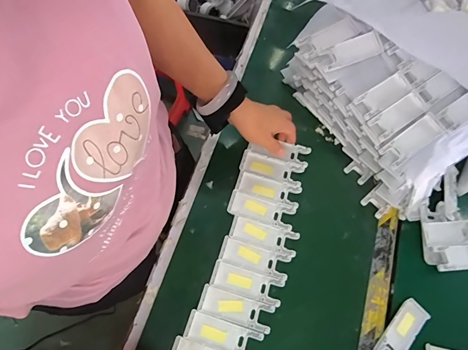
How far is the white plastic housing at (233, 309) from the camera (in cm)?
47.8
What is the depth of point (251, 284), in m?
0.486
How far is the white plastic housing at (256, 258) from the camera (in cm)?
50.4
